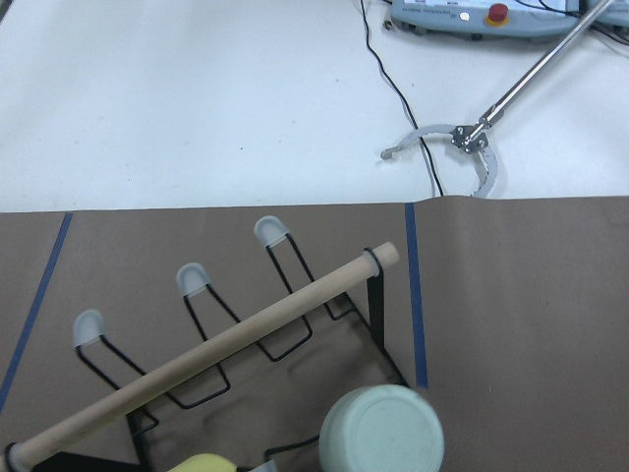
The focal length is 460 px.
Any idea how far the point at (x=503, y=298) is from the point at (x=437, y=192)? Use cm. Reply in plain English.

22.8 cm

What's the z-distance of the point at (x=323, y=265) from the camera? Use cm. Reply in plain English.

It's roughly 47.5 cm from the lens.

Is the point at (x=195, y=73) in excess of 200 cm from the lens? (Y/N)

N

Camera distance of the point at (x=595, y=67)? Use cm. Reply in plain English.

The point at (x=595, y=67) sits about 71.2 cm away.

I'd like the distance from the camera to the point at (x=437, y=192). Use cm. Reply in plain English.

The point at (x=437, y=192) sits about 63.0 cm away.

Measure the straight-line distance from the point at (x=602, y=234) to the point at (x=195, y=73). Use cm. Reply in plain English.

It's about 67.6 cm.

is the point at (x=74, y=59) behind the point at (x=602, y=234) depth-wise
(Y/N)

Y

